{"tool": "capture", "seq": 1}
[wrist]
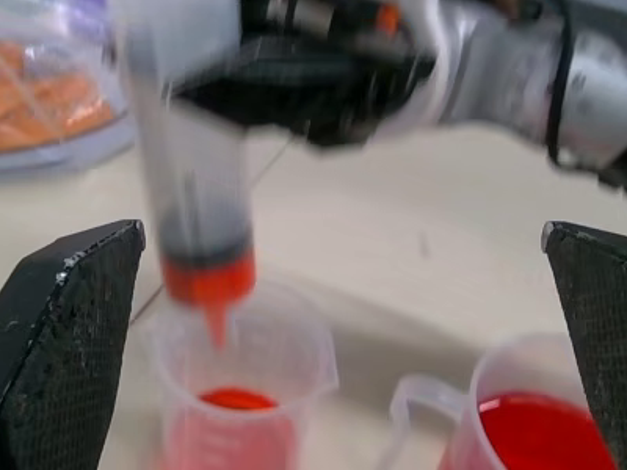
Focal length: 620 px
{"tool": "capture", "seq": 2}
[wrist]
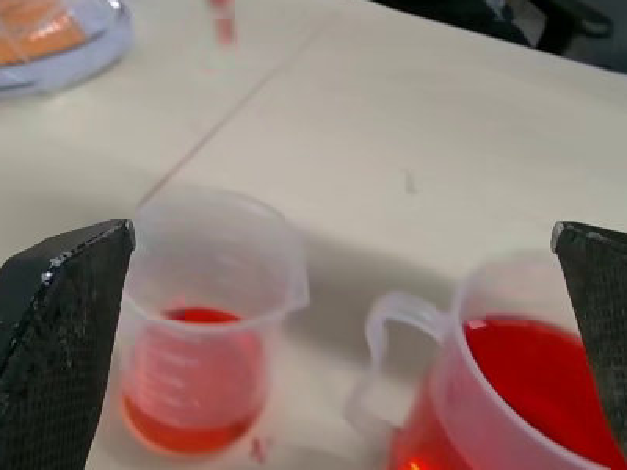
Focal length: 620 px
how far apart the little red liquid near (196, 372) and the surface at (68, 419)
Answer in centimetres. ~16.3 cm.
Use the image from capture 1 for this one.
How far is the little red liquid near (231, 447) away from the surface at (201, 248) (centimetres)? ~9.2 cm.
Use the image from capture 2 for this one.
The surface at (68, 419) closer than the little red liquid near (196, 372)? Yes.
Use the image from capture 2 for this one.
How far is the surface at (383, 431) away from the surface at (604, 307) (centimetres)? ~20.6 cm.
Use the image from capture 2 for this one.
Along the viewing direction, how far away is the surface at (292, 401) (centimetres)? ~28.2 cm.
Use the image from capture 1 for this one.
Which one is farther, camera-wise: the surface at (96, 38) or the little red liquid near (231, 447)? The surface at (96, 38).
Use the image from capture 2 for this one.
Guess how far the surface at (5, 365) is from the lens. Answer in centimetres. ~6.0 cm.
